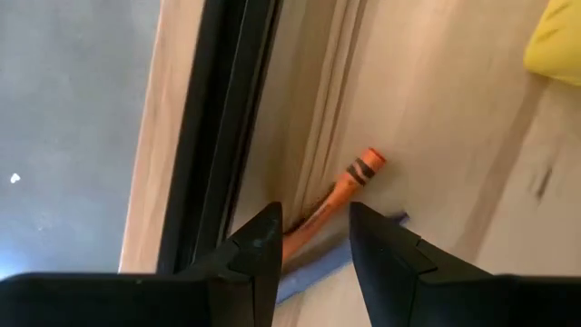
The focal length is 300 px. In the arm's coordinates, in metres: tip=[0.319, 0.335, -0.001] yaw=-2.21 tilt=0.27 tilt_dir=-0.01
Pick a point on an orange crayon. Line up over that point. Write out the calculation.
Orange crayon: at (343, 189)
Going straight down, the gripper lands at: (319, 215)
Error right in the picture ≈ 0.009 m
Error up in the picture ≈ 0.010 m
Picture right, in the arm's axes = (cos(yaw), sin(yaw)) = (cos(-2.21), sin(-2.21)) = (-0.597, -0.803)
Picture up, in the arm's axes = (-sin(yaw), cos(yaw)) = (0.803, -0.597)
Move = error right * picture right + error up * picture up = 0.009 * (-0.597, -0.803) + 0.010 * (0.803, -0.597) = (0.003, -0.013) m
Goal = tip + move = (0.319, 0.335) + (0.003, -0.013) = (0.322, 0.322) m
Distance to move = sqrt(0.003^2 + (-0.013)^2) = 0.013 m
Lined up before the move (within 0.02 m)? 0.013 < 0.02, so yes
